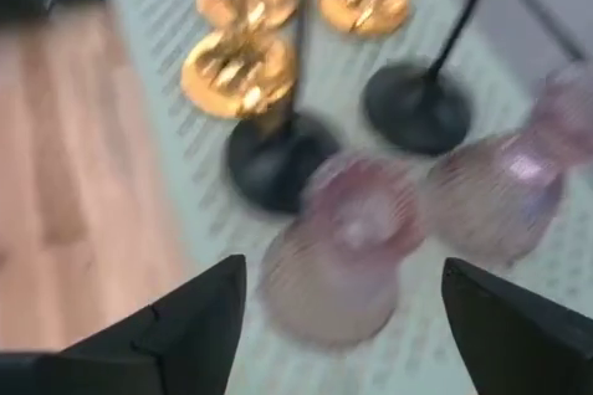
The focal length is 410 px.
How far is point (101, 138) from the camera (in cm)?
39.4
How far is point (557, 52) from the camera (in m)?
0.52
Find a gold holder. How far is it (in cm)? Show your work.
Location: (363, 4)
Opposite edges: (320, 7), (409, 7)
Span in the image = 409 - 320 = 89 px
Physical span ≈ 6.3 cm
Depth = focal length · physical span / span in the image = 410 · 6.3 / 89 = 29.0 cm
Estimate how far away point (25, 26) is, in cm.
44.4
